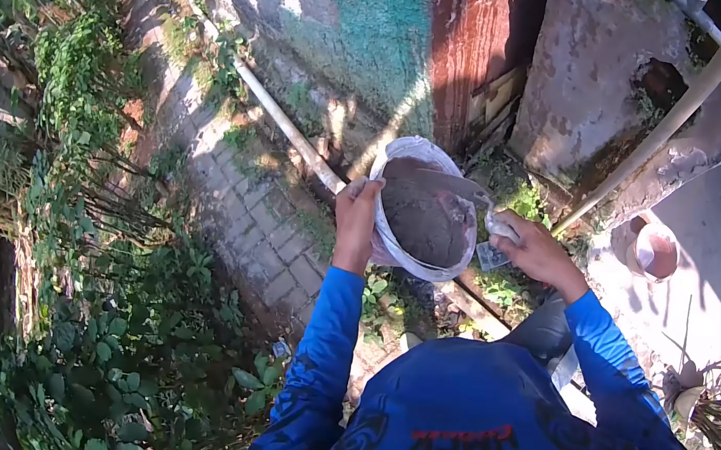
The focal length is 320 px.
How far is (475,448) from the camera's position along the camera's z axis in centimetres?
21.5

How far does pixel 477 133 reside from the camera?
1.072 m

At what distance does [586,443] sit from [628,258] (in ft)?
4.036

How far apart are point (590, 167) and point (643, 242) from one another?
20.49 inches

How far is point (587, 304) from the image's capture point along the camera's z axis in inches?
13.45

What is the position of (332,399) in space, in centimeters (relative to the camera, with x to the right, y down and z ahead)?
(-4.4, 23.6, 38.6)

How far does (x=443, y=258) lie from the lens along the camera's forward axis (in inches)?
22.50

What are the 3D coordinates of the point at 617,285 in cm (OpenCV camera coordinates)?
(103.2, 27.1, 97.6)

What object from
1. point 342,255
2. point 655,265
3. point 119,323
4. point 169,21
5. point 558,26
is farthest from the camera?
point 169,21

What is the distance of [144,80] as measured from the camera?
2.570 metres

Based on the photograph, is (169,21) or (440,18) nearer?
(440,18)

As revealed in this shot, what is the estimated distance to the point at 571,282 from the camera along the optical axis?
350 mm

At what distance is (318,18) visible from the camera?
0.956 metres

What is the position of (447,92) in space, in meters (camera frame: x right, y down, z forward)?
(0.236, -0.366, 0.806)

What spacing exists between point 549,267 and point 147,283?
4.453 ft

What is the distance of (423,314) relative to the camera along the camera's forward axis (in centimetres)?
140.6

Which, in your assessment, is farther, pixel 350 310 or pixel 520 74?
pixel 520 74

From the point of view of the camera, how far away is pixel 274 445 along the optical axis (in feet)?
0.876

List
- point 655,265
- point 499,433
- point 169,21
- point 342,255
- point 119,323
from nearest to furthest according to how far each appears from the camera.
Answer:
point 499,433, point 342,255, point 119,323, point 655,265, point 169,21

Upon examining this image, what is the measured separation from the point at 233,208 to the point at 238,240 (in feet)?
0.705

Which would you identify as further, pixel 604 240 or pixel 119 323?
pixel 604 240

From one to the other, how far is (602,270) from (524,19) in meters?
1.013

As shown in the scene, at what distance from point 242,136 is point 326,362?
1844 mm
